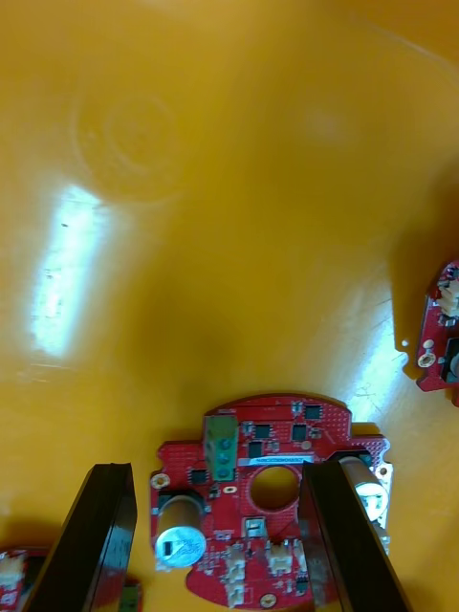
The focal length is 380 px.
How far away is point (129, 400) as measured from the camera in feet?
0.423

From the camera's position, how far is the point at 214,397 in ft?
0.431

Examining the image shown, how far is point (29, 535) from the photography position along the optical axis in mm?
145

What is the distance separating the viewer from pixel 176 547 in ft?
0.392

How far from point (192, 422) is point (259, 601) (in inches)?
3.15

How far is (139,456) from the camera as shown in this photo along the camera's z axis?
0.450ft

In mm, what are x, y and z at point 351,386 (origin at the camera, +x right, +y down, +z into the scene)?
(47, 32, 134)

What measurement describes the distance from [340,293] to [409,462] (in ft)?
0.267

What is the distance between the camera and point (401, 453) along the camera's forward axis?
0.482 feet

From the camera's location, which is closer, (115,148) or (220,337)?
(115,148)

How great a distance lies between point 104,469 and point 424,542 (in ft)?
0.500

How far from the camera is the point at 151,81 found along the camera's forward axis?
0.321 ft

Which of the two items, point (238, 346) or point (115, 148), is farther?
point (238, 346)

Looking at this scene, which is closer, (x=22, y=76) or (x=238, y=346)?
(x=22, y=76)

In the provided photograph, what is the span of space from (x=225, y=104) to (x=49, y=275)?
0.071 metres

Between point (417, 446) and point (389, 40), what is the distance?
0.457ft

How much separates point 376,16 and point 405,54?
0.013 m

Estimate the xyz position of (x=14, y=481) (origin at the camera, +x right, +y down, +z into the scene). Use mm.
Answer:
(-75, 68, 136)

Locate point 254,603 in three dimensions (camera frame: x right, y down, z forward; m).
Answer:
(0.014, 0.121, 0.146)

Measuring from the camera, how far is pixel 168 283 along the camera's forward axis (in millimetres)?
116

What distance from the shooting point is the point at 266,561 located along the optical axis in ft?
0.466
